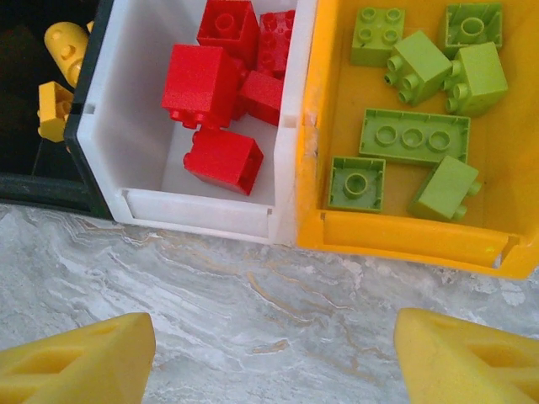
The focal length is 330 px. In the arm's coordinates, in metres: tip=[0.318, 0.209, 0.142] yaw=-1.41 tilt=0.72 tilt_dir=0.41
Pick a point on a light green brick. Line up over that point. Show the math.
Light green brick: at (418, 66)
Going straight down, the gripper lands at: (314, 304)
Offset right in the picture ≈ 0.072 m
Offset up in the picture ≈ 0.137 m
Picture right, in the arm's axes = (cos(yaw), sin(yaw)) = (cos(-1.41), sin(-1.41)) = (0.160, -0.987)
Picture up, in the arm's axes = (-sin(yaw), cos(yaw)) = (0.987, 0.160)
Move = offset right × picture right + offset up × picture up = 0.072 × (0.160, -0.987) + 0.137 × (0.987, 0.160) = (0.147, -0.049) m
Target = tip + move = (0.318, 0.209) + (0.147, -0.049) = (0.465, 0.160) m
Length of the move = √(0.147² + (-0.049)²) = 0.155 m
Lined up before the move (within 0.02 m)? 0.155 ≥ 0.02, so no
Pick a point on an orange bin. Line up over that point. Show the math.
Orange bin: at (494, 241)
Going straight down, the gripper lands at: (314, 304)
Offset right in the picture ≈ 0.093 m
Offset up in the picture ≈ 0.030 m
Picture right, in the arm's axes = (cos(yaw), sin(yaw)) = (cos(-1.41), sin(-1.41)) = (0.160, -0.987)
Picture up, in the arm's axes = (-sin(yaw), cos(yaw)) = (0.987, 0.160)
Move = offset right × picture right + offset up × picture up = 0.093 × (0.160, -0.987) + 0.030 × (0.987, 0.160) = (0.044, -0.087) m
Target = tip + move = (0.318, 0.209) + (0.044, -0.087) = (0.362, 0.122) m
Length of the move = √(0.044² + (-0.087)²) = 0.097 m
Lined up before the move (within 0.02 m)? 0.097 ≥ 0.02, so no
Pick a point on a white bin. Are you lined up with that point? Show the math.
White bin: at (133, 146)
Going straight down, the gripper lands at: (314, 304)
Offset right in the picture ≈ -0.104 m
Offset up in the picture ≈ 0.098 m
Picture right, in the arm's axes = (cos(yaw), sin(yaw)) = (cos(-1.41), sin(-1.41)) = (0.160, -0.987)
Picture up, in the arm's axes = (-sin(yaw), cos(yaw)) = (0.987, 0.160)
Move = offset right × picture right + offset up × picture up = -0.104 × (0.160, -0.987) + 0.098 × (0.987, 0.160) = (0.080, 0.118) m
Target = tip + move = (0.318, 0.209) + (0.080, 0.118) = (0.398, 0.327) m
Length of the move = √(0.080² + 0.118²) = 0.143 m
Lined up (within 0.02 m)? 0.143 ≥ 0.02, so no
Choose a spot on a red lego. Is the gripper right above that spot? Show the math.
Red lego: at (225, 159)
Going straight down, the gripper lands at: (314, 304)
Offset right in the picture ≈ -0.048 m
Offset up in the picture ≈ 0.090 m
Picture right, in the arm's axes = (cos(yaw), sin(yaw)) = (cos(-1.41), sin(-1.41)) = (0.160, -0.987)
Picture up, in the arm's axes = (-sin(yaw), cos(yaw)) = (0.987, 0.160)
Move = offset right × picture right + offset up × picture up = -0.048 × (0.160, -0.987) + 0.090 × (0.987, 0.160) = (0.081, 0.062) m
Target = tip + move = (0.318, 0.209) + (0.081, 0.062) = (0.399, 0.271) m
Length of the move = √(0.081² + 0.062²) = 0.102 m
Lined up (within 0.02 m)? 0.102 ≥ 0.02, so no
